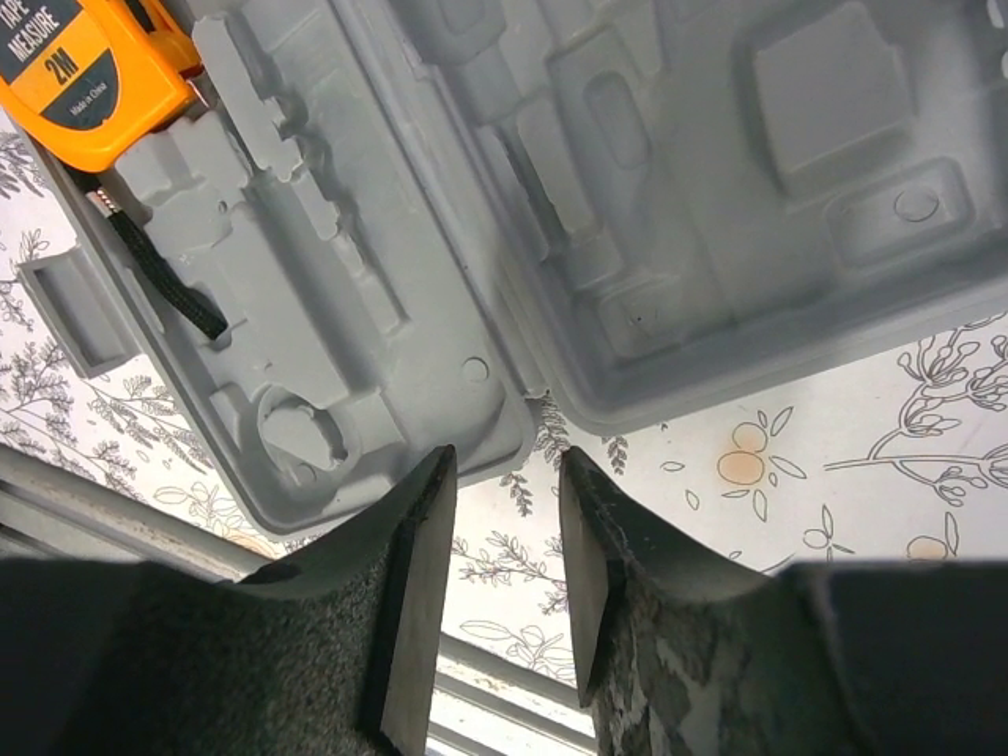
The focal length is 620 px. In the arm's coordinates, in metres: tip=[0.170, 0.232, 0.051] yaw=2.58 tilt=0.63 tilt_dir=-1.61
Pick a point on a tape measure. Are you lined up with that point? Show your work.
Tape measure: pixel (96, 71)
Where the gripper would land, going straight down: (535, 427)
Error right in the image ≈ -0.127 m
Error up in the image ≈ 0.094 m
Image right, in the arm's axes = (cos(yaw), sin(yaw)) = (cos(2.58), sin(2.58)) = (-0.846, 0.533)
Image up, in the arm's axes = (-sin(yaw), cos(yaw)) = (-0.533, -0.846)
Move = error right × image right + error up × image up = -0.127 × (-0.846, 0.533) + 0.094 × (-0.533, -0.846) = (0.057, -0.147) m
Target = tip + move = (0.170, 0.232) + (0.057, -0.147) = (0.227, 0.085) m
Distance to move = √(0.057² + (-0.147)²) = 0.158 m
Lined up (within 0.02 m)? 0.158 ≥ 0.02, so no
